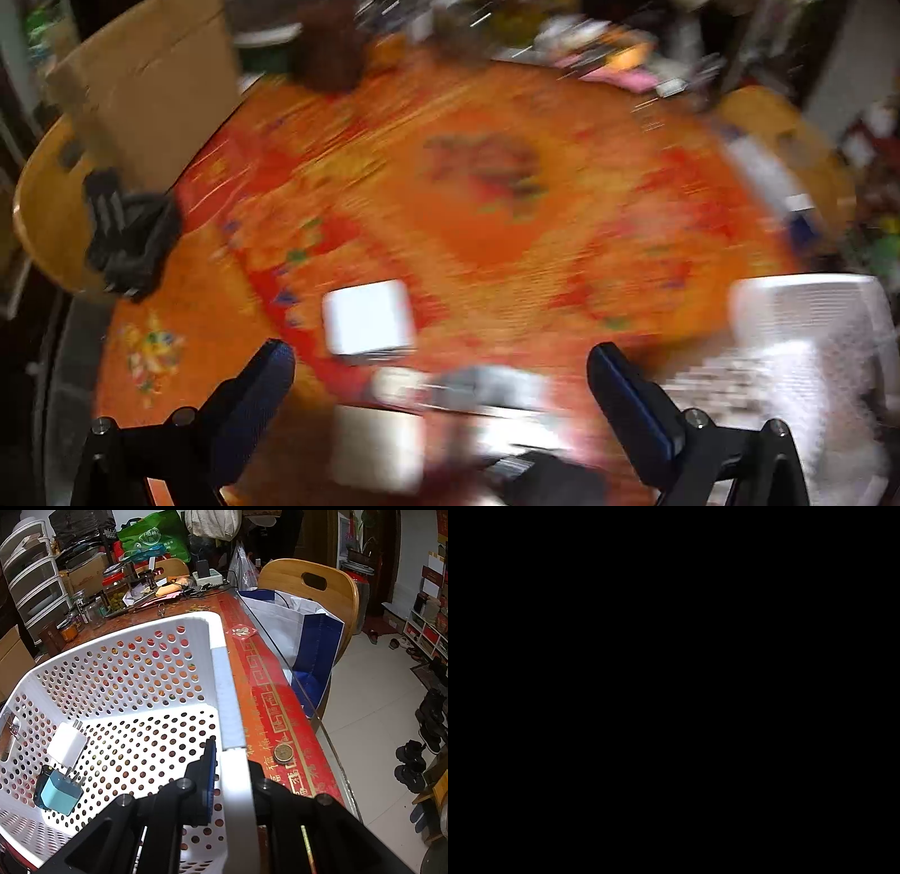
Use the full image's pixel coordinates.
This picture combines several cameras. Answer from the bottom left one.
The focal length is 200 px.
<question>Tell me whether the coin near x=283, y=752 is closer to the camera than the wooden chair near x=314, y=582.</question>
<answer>yes</answer>
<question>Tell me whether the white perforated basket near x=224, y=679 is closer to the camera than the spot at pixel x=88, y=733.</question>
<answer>yes</answer>
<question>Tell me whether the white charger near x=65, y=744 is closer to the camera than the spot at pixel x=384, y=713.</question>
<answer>yes</answer>
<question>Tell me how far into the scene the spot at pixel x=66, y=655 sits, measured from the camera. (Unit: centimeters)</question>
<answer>19.9</answer>
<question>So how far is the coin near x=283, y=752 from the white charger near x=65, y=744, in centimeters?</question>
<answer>29.6</answer>
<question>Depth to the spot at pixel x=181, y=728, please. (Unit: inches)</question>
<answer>9.6</answer>
